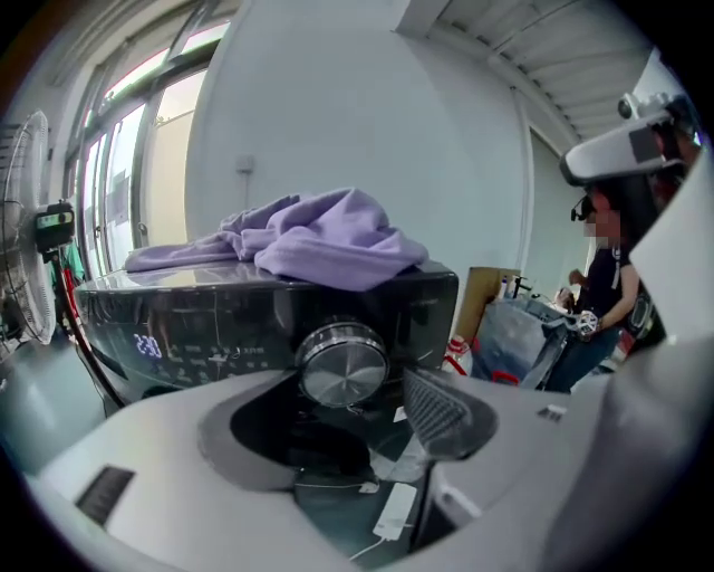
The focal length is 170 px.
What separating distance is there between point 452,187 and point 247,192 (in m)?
1.10

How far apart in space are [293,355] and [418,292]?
4.09 inches

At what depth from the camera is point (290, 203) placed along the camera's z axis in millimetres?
181

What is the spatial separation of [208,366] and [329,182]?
834 millimetres

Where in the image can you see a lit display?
[148,345]

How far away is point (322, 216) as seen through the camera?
12.5 cm

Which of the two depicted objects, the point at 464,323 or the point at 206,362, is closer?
the point at 206,362

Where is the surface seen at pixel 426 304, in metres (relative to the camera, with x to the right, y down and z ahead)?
(0.054, 0.015, 0.120)

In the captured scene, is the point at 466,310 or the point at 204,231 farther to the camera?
the point at 466,310

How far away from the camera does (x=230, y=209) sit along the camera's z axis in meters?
0.68

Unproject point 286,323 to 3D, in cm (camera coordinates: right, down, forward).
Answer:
(-4.9, 2.8, 11.2)

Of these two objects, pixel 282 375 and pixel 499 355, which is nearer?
pixel 282 375

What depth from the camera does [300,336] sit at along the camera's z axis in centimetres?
11.5

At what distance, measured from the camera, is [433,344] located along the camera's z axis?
0.14 metres

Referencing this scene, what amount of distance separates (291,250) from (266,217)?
13.7 centimetres

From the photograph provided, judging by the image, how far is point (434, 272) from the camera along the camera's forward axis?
121 mm

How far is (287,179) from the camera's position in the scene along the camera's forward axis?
0.69m

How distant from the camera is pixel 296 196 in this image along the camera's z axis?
175 millimetres
